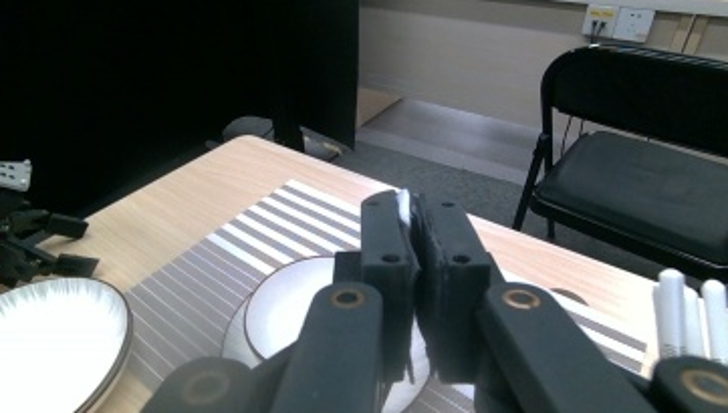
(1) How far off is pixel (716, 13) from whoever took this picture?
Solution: 107.7 centimeters
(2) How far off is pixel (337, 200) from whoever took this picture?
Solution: 57.8 centimeters
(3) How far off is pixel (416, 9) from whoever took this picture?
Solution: 157.4 centimeters
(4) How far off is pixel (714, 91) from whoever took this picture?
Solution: 64.5 centimeters
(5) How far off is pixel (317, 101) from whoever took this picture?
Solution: 165.2 centimeters
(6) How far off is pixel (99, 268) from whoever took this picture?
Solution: 49.6 centimeters
